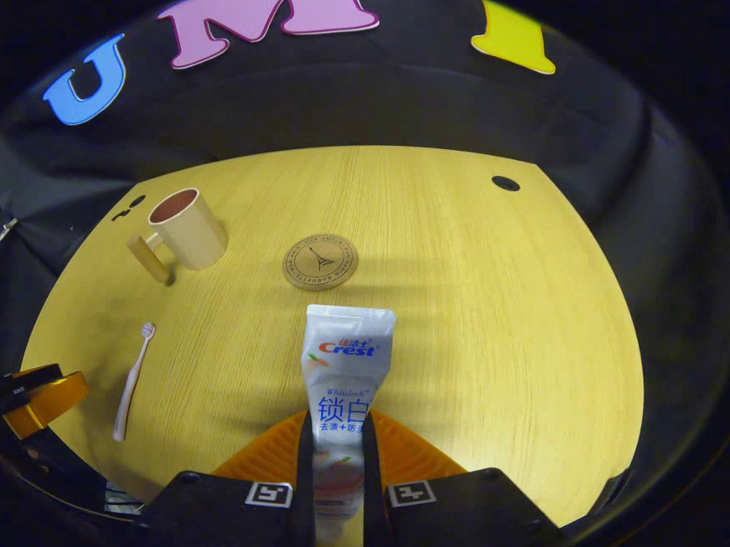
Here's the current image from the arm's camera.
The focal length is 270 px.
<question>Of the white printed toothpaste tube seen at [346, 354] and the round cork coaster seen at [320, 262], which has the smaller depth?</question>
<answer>The white printed toothpaste tube, by the look of it.</answer>
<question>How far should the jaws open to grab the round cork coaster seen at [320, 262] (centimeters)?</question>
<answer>Around 9.3 centimeters, I'd say.</answer>
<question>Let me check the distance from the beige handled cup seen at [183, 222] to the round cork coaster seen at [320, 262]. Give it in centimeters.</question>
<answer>I'd say 18.5 centimeters.</answer>
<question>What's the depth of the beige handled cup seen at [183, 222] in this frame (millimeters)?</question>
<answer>The depth is 285 millimeters.</answer>
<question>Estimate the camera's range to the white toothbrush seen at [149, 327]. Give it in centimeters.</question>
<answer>It's roughly 29.7 centimeters from the lens.</answer>
